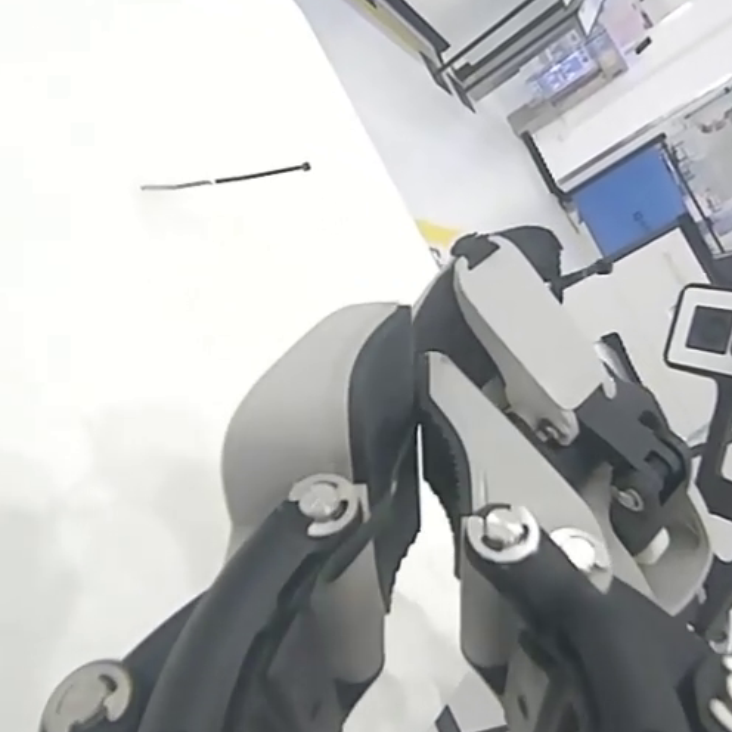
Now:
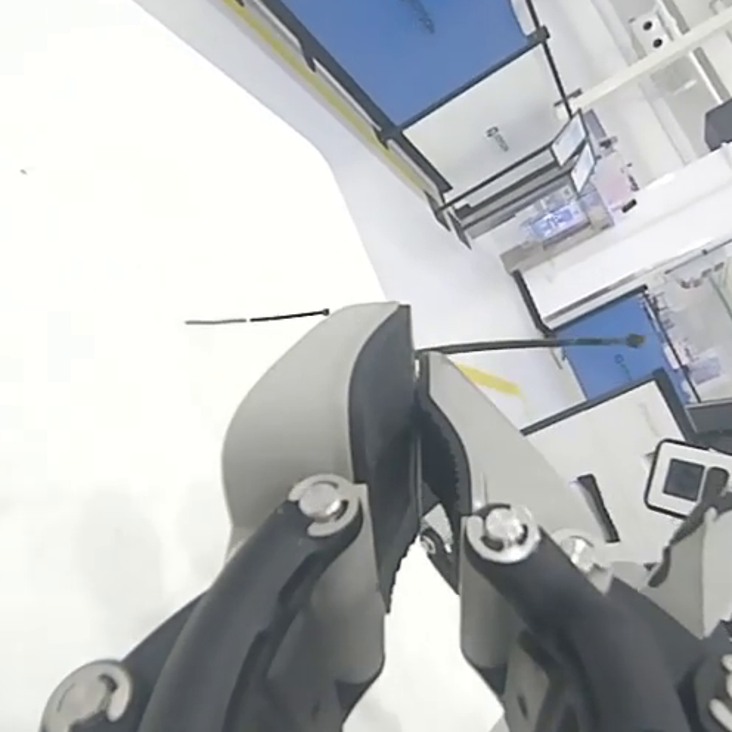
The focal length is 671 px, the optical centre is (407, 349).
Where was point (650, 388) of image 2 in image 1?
[673, 236]
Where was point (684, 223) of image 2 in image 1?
[703, 59]
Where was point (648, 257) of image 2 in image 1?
[665, 102]
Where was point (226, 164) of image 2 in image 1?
[172, 12]
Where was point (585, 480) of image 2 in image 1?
[608, 339]
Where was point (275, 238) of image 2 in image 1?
[241, 97]
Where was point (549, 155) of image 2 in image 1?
out of view
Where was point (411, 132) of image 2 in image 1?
out of view
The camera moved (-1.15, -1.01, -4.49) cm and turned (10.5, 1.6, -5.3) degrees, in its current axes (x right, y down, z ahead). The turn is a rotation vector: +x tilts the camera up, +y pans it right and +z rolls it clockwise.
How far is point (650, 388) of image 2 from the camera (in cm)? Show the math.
Match in image 1: (673, 236)
Lens distortion: small
Corrected for the turn = (673, 236) rotated by (-10.5, -1.6, 5.3) degrees = (652, 384)
Shift in y = 384 - 388 = -4 px, too small to triangulate
Depth ≈ 112.0 cm
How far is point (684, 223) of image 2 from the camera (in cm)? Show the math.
Match in image 1: (703, 59)
Lens distortion: small
Corrected for the turn = (703, 59) rotated by (-10.5, -1.6, 5.3) degrees = (684, 223)
Shift in x = 684 - 684 = 0 px, too small to triangulate
Depth ≈ 352.3 cm
